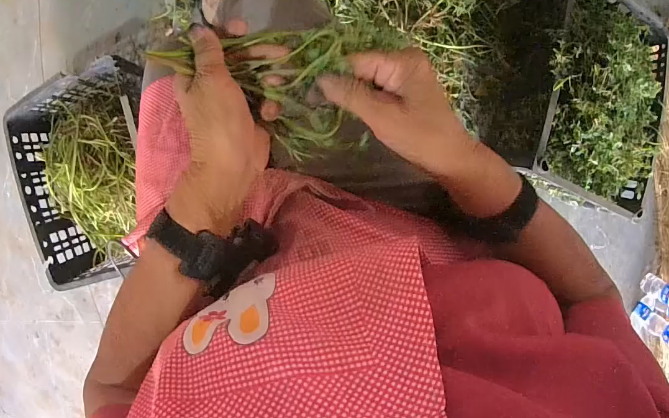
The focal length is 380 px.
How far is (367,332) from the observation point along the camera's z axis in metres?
0.202

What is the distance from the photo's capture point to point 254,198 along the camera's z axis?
0.340m

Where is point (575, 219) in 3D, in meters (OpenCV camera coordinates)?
(0.735, 0.053, 0.998)

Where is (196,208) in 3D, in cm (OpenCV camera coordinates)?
(-9.1, 0.1, 24.4)

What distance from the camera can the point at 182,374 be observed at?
19.3 centimetres

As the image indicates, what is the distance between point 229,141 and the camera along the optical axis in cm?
24.1

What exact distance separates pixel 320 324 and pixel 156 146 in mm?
285

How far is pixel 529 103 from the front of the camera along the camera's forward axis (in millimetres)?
742

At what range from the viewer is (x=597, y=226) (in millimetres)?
990

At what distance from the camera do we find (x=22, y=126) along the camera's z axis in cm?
67.7

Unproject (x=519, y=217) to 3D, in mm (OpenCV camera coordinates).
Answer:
(144, 10, 273)

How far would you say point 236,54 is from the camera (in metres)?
0.266

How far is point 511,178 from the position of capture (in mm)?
261
